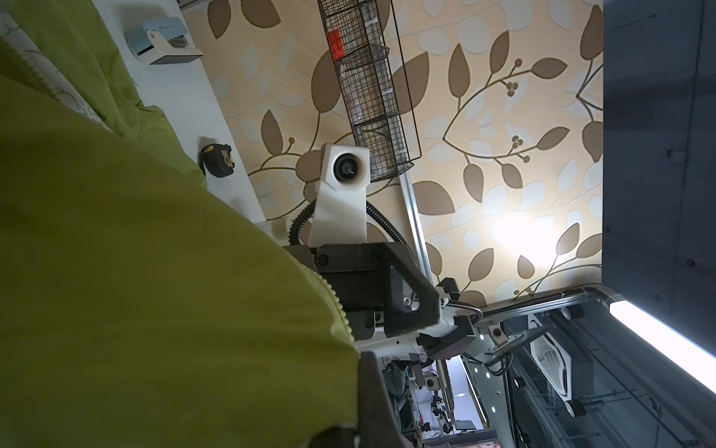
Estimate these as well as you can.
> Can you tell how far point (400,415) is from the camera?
320.8 cm, roughly.
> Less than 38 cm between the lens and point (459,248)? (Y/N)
N
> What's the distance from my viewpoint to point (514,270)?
About 78.5 cm from the camera.
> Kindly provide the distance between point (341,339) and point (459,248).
It comes to 74.9 cm.
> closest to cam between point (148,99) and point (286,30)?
Point (148,99) is in front.
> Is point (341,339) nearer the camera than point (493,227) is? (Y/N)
Y
